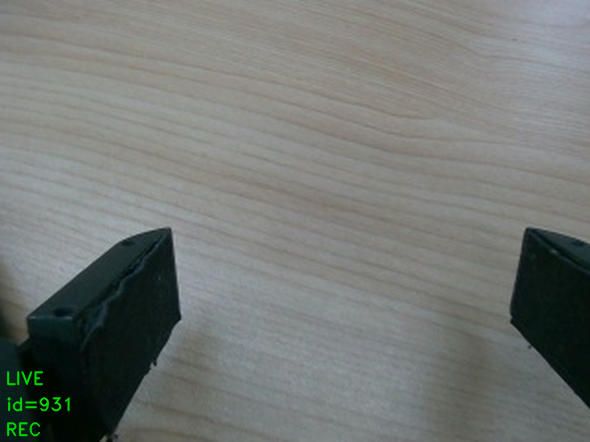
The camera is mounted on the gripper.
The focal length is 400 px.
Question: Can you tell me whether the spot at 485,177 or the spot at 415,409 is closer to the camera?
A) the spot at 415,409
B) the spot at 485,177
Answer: A)

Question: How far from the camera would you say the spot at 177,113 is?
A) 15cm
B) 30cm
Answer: A)

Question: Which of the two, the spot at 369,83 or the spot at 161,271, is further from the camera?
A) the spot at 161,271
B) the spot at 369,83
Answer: B)

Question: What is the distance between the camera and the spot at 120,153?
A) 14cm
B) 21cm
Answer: A)

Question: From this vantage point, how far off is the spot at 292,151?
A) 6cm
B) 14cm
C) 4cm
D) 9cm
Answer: B)

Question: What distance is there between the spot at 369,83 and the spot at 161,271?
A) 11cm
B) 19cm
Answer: A)

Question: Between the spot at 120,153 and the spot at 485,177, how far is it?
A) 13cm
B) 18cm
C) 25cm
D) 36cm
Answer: A)

